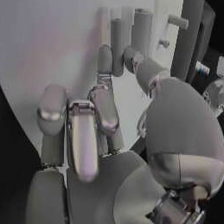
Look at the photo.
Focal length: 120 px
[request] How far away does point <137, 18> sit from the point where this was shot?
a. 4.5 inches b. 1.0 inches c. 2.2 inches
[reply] a
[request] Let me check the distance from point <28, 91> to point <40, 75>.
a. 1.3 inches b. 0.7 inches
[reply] b
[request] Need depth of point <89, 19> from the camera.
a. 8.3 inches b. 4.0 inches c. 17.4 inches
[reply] b
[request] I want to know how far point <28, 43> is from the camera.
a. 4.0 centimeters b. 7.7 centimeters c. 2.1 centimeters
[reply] b
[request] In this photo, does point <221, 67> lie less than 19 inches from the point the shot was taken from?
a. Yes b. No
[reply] a
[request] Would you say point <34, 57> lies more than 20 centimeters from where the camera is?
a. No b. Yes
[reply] a
